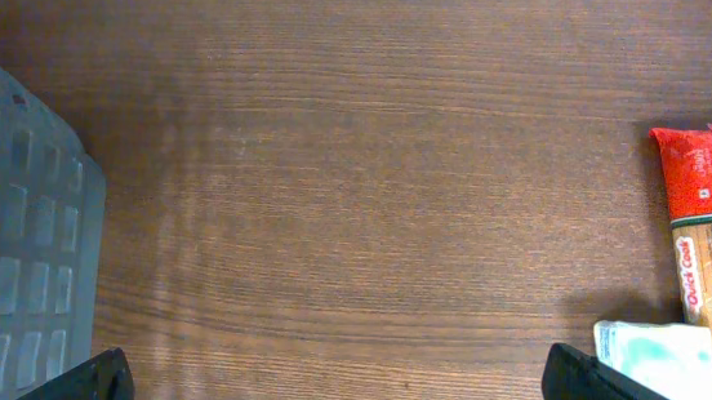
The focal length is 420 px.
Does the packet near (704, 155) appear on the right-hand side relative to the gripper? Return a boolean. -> True
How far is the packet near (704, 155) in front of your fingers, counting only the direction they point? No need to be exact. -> Approx. 18 centimetres.
